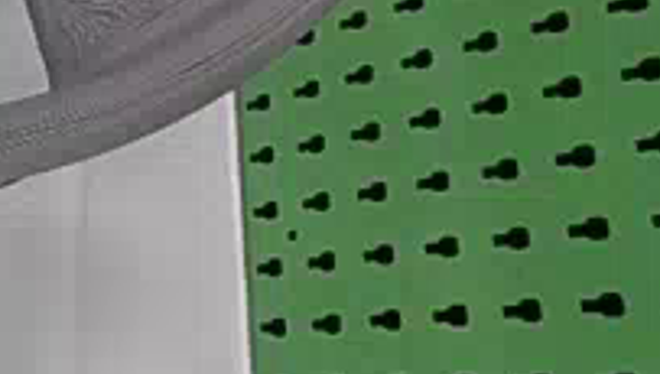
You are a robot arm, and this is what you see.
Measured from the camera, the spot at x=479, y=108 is 55.3 cm away.
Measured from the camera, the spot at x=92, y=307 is 44.9 cm away.
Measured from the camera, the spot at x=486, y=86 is 55.0 cm away.
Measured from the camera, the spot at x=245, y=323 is 60.4 cm away.
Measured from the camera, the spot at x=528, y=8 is 54.5 cm away.
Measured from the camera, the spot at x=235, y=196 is 62.2 cm away.
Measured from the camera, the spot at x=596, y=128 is 51.2 cm away.
